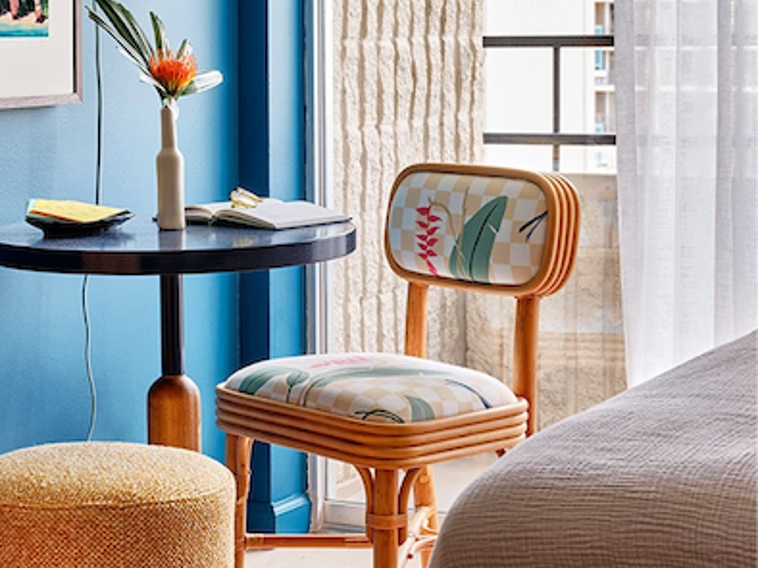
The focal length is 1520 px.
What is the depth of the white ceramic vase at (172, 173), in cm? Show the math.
Endpoints: (169, 99), (171, 230)
True size: about 24.8 cm
Size in pixels = sqrt((171 - 169)^2 + (230 - 99)^2) = 131 px
Depth = focal length * true size / size in pixels = 1520 * 24.8 / 131 = 287.8 cm
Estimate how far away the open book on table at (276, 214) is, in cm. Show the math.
Endpoints: (184, 217), (347, 217)
True size: about 31.6 cm
Size in pixels = 347 - 184 = 163 px
Depth = focal length * true size / size in pixels = 1520 * 31.6 / 163 = 294.7 cm
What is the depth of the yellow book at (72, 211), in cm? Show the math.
Endpoints: (26, 209), (129, 215)
True size: about 18.9 cm
Size in pixels = sqrt((129 - 26)^2 + (215 - 209)^2) = 103 px
Depth = focal length * true size / size in pixels = 1520 * 18.9 / 103 = 278.9 cm
